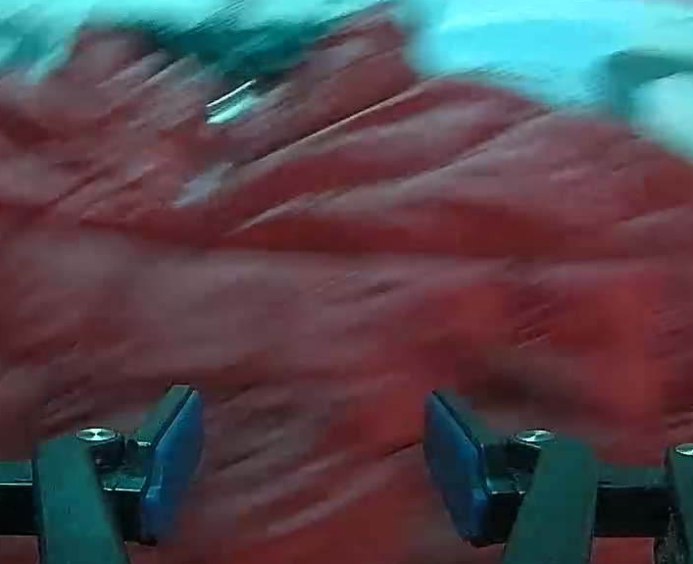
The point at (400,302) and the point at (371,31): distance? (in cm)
17.2
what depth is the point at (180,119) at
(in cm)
31.7
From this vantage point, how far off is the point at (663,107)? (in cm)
35.1
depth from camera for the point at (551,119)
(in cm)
31.4
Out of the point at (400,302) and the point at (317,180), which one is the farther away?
point at (317,180)
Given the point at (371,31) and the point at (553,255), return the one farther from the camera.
point at (371,31)
